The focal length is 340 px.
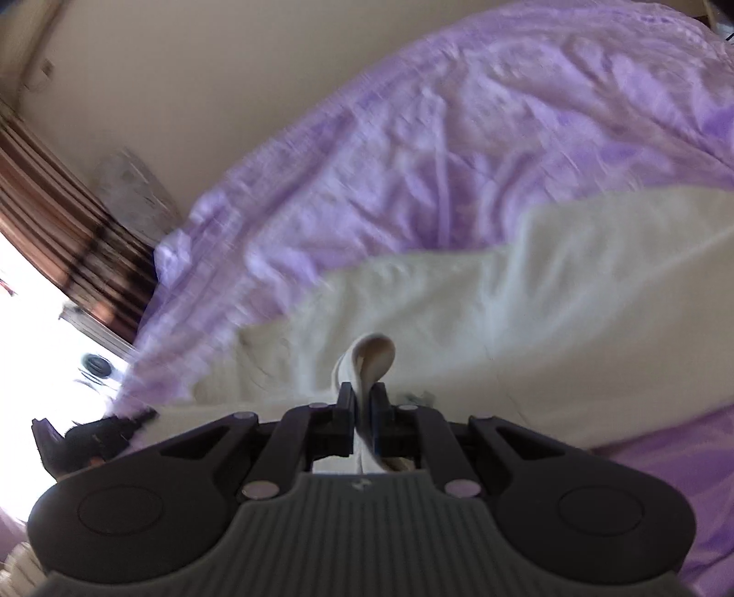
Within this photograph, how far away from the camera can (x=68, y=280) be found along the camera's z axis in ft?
4.07

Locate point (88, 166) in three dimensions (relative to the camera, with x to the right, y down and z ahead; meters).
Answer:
(-1.724, -0.898, 1.518)

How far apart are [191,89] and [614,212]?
1919 millimetres

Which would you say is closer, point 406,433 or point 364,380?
point 406,433

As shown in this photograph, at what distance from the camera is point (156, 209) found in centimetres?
174.1

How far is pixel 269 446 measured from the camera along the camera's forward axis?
7.2 cm

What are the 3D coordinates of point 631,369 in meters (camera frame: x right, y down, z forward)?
(0.144, 0.032, 0.141)

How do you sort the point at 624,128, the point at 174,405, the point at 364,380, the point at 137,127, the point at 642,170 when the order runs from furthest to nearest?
the point at 137,127 → the point at 174,405 → the point at 624,128 → the point at 642,170 → the point at 364,380

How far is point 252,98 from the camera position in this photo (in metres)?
1.46

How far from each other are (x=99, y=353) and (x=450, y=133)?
2374 millimetres

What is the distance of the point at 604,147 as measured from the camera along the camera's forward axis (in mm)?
231

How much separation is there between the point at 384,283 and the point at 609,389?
0.23 m

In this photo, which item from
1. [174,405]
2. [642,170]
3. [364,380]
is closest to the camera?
[364,380]

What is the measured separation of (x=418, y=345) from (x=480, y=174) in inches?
7.77

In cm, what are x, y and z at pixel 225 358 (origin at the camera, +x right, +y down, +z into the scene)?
(-18.2, 6.6, 43.2)

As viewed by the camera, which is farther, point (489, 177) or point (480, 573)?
point (489, 177)

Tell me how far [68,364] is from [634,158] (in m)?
2.94

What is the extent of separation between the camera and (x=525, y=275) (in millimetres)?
230

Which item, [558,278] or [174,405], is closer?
[558,278]

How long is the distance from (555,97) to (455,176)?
17.8 centimetres

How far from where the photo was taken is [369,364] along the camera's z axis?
5.07 inches

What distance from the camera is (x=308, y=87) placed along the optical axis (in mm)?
1447

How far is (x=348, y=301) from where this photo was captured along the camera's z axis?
0.36m
